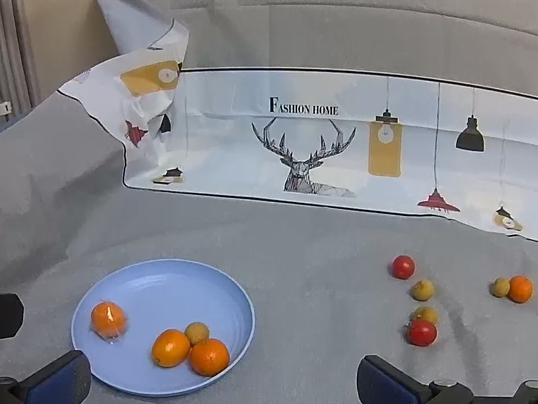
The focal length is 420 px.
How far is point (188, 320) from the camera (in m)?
0.460
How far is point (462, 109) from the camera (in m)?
0.623
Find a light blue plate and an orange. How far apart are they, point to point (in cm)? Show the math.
Light blue plate: at (162, 296), depth ≈ 48.8 cm
Orange: at (207, 358), depth ≈ 38.8 cm
Gap across the image ≈ 7.7 cm
Depth gap = 48.8 - 38.8 = 10.0 cm
Total distance = √(gap across the image² + depth gap²) = √(7.7² + 10.0²) = 12.6 cm
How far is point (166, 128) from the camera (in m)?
0.788
